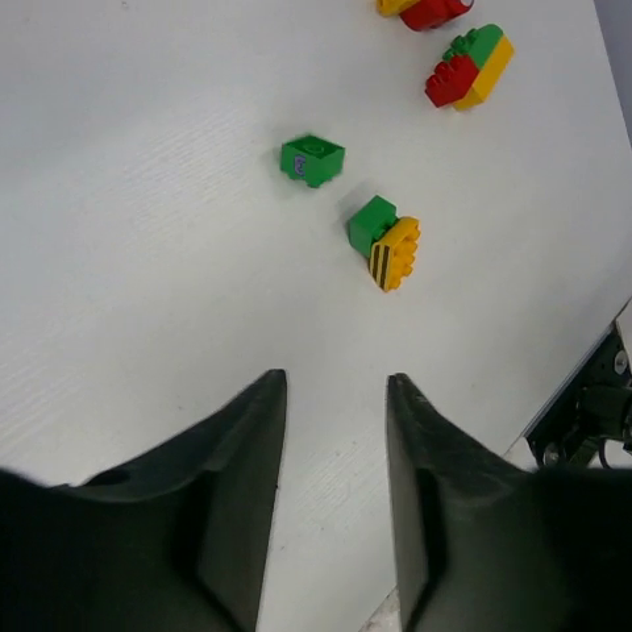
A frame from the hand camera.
Looking at this picture, how long is the green brick at (x=374, y=220) (m)?
=> That's around 0.041 meters.
Hey, which is nearer the camera, the yellow brick at (x=479, y=92) or the green lego at (x=312, y=158)?
=> That would be the green lego.
What's the grasp width for the green lego at (x=312, y=158) (m)?
=> roughly 0.041 meters
Can you estimate how wide the green brick at (x=374, y=220) actually is (m)?
=> About 0.025 meters across.
